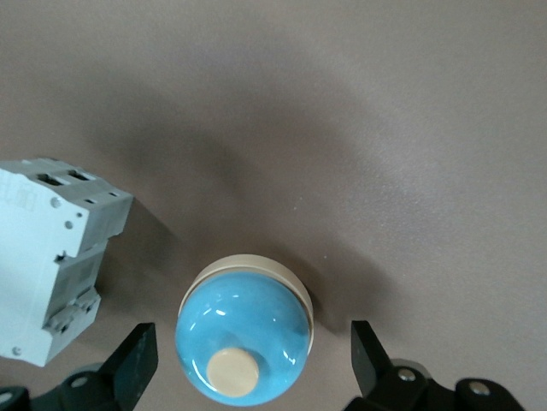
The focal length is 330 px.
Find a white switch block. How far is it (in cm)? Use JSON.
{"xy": [61, 213], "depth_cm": 12.2}
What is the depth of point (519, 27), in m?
0.132
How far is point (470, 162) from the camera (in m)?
0.143
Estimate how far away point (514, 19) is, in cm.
13.1
